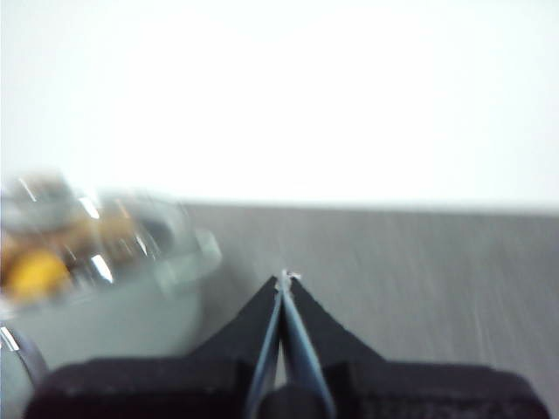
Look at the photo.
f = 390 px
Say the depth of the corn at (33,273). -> Roughly 38.4 centimetres from the viewpoint.
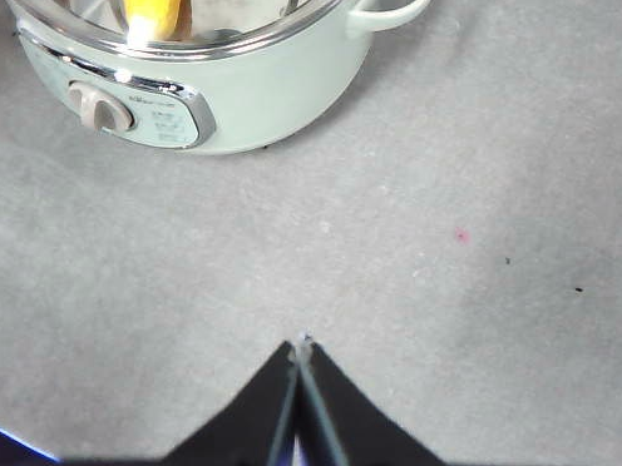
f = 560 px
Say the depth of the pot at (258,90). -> Roughly 33.3 centimetres from the viewpoint.
